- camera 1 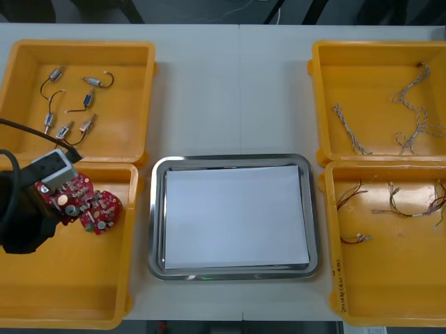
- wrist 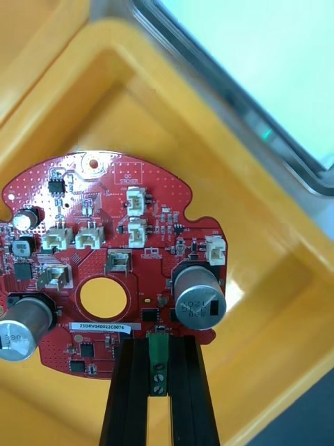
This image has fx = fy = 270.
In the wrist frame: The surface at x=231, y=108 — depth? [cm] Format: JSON {"answer_cm": 23.2}
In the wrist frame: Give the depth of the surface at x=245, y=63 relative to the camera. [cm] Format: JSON {"answer_cm": 22.3}
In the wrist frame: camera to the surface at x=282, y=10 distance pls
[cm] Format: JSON {"answer_cm": 21.6}
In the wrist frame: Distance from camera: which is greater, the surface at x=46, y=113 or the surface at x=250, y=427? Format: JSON {"answer": "surface at x=250, y=427"}
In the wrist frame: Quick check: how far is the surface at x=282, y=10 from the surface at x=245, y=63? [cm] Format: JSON {"answer_cm": 4.7}
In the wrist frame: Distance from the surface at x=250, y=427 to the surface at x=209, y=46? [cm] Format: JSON {"answer_cm": 32.3}
